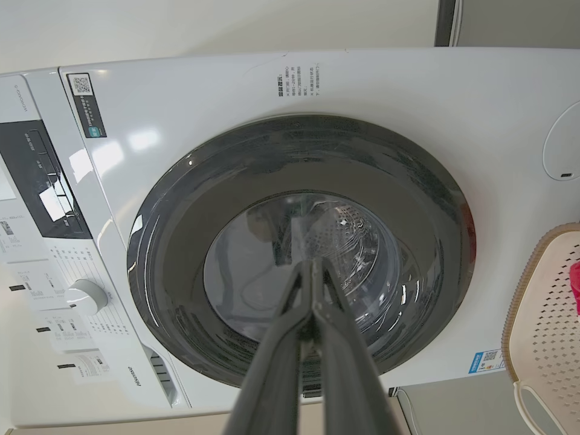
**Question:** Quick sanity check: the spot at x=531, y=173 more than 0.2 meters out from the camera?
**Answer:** Yes

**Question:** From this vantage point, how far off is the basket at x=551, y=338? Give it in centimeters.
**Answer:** 43 centimeters

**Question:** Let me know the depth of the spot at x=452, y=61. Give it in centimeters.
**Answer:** 32 centimeters

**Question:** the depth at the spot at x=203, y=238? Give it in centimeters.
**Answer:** 39 centimeters

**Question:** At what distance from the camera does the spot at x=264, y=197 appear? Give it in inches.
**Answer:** 14 inches

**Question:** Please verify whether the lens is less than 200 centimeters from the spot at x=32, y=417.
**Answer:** Yes

